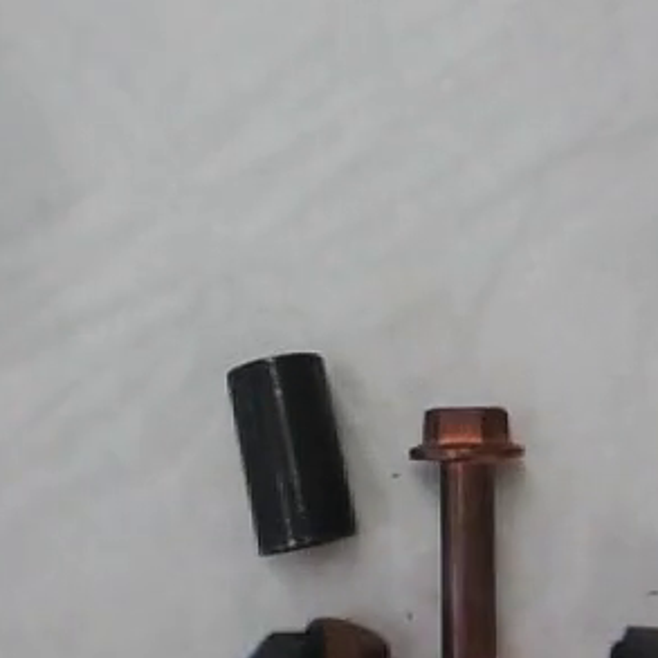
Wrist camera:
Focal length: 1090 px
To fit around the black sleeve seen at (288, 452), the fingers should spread 17mm.
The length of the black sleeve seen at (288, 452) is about 34mm.
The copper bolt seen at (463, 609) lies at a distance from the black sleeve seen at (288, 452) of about 41mm.
